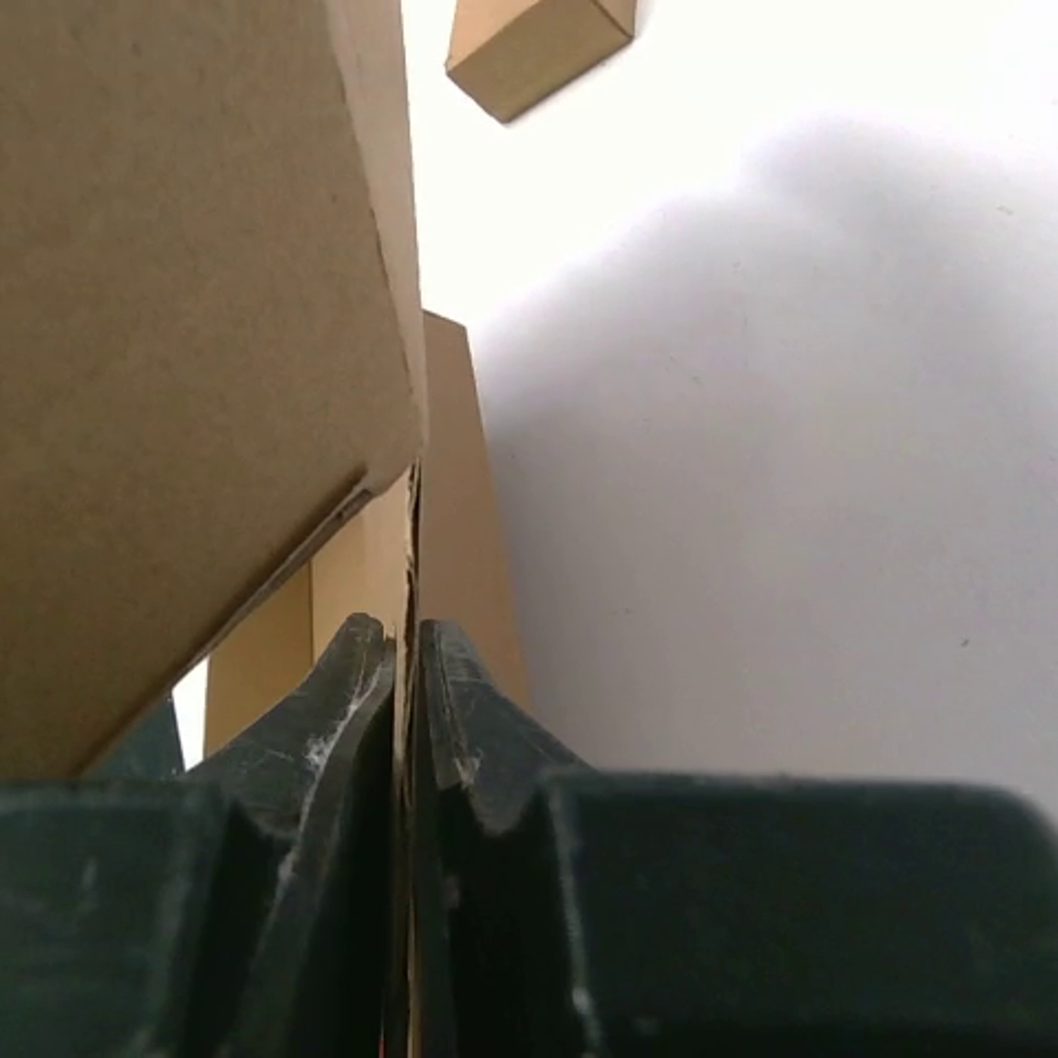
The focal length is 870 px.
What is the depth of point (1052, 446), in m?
0.243
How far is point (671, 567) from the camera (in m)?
0.325
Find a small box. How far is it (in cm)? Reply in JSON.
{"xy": [538, 49], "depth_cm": 45.6}
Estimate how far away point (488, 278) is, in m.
0.467
